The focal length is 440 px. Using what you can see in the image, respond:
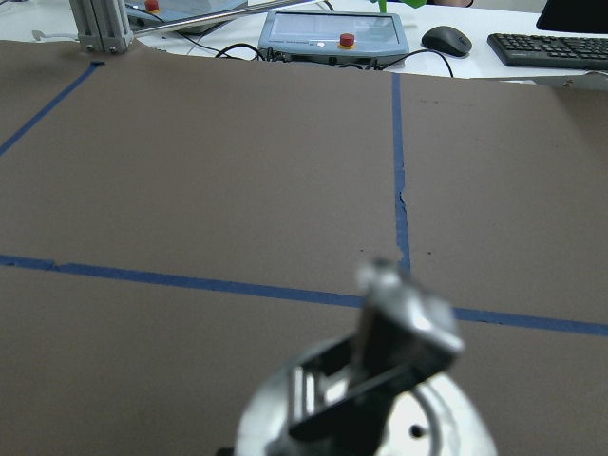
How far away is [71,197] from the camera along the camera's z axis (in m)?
0.390

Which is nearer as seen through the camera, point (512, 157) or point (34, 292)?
point (34, 292)

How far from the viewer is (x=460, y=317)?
1.020 ft

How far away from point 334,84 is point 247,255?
32.0cm

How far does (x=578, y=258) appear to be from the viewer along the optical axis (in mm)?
358

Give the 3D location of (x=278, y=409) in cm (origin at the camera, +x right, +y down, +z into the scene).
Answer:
(-1.2, 8.6, 20.7)

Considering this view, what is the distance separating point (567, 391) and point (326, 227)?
0.205 meters

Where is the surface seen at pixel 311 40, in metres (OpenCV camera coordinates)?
(0.012, -0.370, 0.872)

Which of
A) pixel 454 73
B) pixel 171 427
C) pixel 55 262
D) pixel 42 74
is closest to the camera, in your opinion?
pixel 171 427

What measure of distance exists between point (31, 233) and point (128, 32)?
0.366 meters

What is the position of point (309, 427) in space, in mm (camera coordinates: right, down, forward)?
(2, 79, 172)

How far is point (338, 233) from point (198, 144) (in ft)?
0.620

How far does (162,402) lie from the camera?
10.16 inches

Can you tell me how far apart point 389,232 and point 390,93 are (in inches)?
10.17

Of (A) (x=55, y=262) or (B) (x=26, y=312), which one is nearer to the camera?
(B) (x=26, y=312)

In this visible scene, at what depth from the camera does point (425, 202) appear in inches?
15.85

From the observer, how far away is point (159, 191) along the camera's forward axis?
1.316 feet

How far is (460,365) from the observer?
283 millimetres

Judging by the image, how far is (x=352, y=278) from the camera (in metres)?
0.334

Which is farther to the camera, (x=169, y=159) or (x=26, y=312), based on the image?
(x=169, y=159)

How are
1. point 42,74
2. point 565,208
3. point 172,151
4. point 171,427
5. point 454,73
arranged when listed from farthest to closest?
point 454,73
point 42,74
point 172,151
point 565,208
point 171,427

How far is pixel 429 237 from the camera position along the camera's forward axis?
1.214 feet

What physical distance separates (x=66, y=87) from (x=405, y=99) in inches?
16.48
